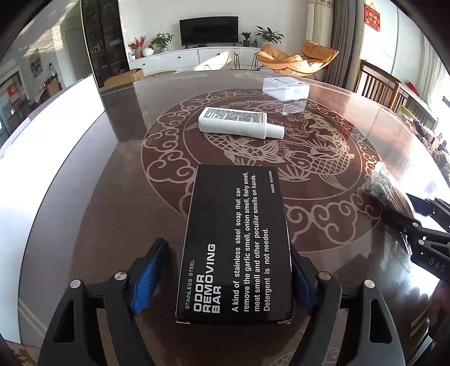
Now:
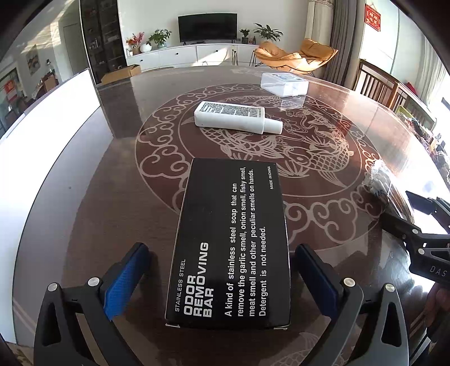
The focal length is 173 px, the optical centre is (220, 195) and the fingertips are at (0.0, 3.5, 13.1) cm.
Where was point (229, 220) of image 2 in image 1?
[233, 223]
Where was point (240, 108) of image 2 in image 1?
[243, 114]
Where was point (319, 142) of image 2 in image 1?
[320, 146]
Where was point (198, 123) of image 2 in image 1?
[202, 128]
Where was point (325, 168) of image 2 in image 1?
[325, 171]
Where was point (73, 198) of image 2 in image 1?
[79, 202]
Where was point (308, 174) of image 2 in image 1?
[308, 178]
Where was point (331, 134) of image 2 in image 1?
[332, 137]
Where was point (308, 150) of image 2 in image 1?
[309, 154]
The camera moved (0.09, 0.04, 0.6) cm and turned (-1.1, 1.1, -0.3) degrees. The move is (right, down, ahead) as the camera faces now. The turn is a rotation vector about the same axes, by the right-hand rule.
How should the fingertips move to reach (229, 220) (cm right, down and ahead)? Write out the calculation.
Same point in image 1: (233, 223)
Lens distortion: small
Without the rotation = (233, 223) rotated by (1.1, -1.1, 0.3) degrees = (229, 220)
Disparity in x = 229 - 229 = 0 px, too small to triangulate
Estimated depth ≈ 9.0 cm
Right of the camera = (x - centre x) * depth / focal length = (229 - 220) * 9.0 / 173 = 0.5 cm
Down from the camera = (y - centre y) * depth / focal length = (220 - 195) * 9.0 / 173 = 1.3 cm
Offset = (right, down, depth) - fingertips = (0.5, 1.3, 9.0) - (0.0, 3.5, 13.1) = (0.5, -2.2, -4.1) cm
If I closed now, would that point be between the fingertips? no
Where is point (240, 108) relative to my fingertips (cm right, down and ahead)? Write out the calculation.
Same point in image 1: (243, 114)
Lens distortion: small
Without the rotation = (243, 114) rotated by (1.1, -1.1, 0.3) degrees = (240, 110)
Disparity in y = 110 - 108 = 2 px, too small to triangulate
Estimated depth ≈ 20.0 cm
Right of the camera ≈ 2.5 cm
Down from the camera ≈ -11.1 cm
Offset = (right, down, depth) - fingertips = (2.5, -11.1, 20.0) - (0.0, 3.5, 13.1) = (2.5, -14.6, 6.9) cm
If I closed now, would that point be between the fingertips? no
